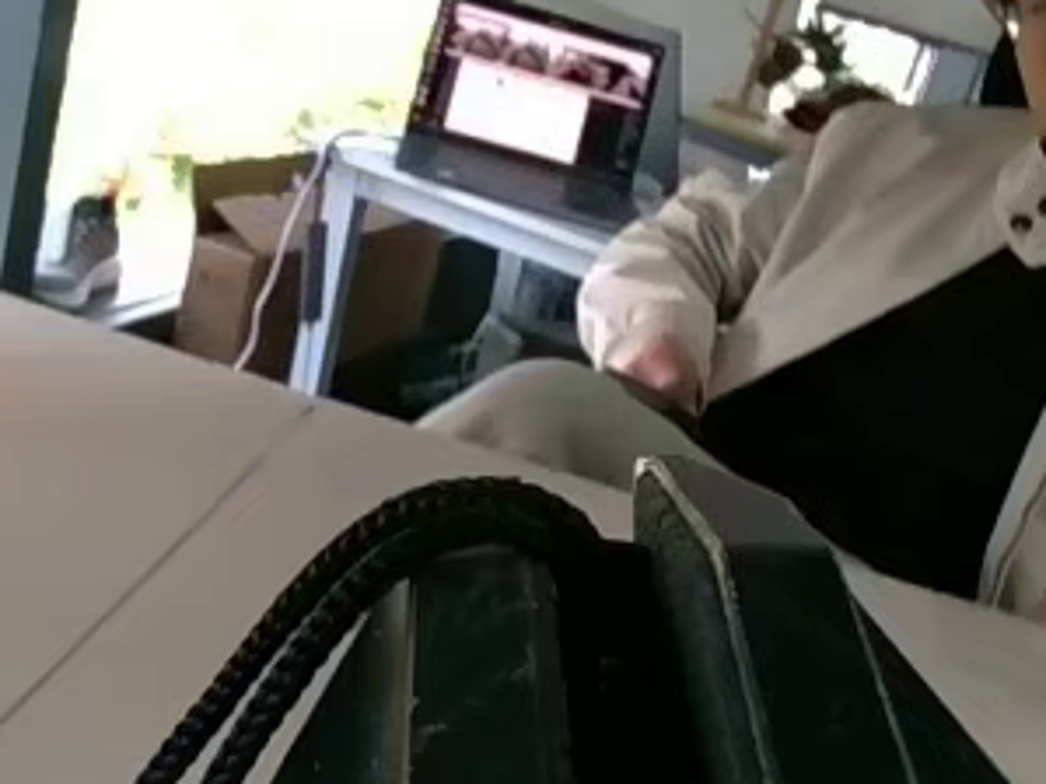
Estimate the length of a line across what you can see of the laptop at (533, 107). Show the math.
Physical size ~ 27.4 cm
Endpoints: (422, 77), (645, 137)
Size in pixels = sqrt((645 - 422)**2 + (137 - 77)**2) = 231 px
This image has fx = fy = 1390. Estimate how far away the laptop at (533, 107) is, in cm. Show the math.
Distance = focal length * physical size / size in pixels = 1390 * 27.4 / 231 = 164.9 cm
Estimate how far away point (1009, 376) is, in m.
0.932
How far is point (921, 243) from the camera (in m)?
1.014
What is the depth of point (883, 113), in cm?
109.6
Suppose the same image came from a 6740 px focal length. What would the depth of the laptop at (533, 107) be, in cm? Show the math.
Distance = focal length * physical size / size in pixels = 6740 * 27.4 / 231 = 799.5 cm
